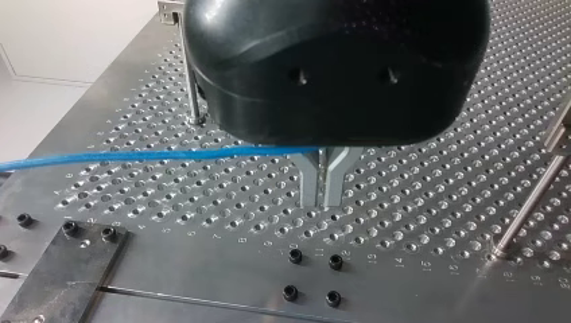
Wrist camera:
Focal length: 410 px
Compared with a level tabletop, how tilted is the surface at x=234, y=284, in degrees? 0
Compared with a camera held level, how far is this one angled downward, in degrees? 42
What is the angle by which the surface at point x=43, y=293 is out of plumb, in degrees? 89
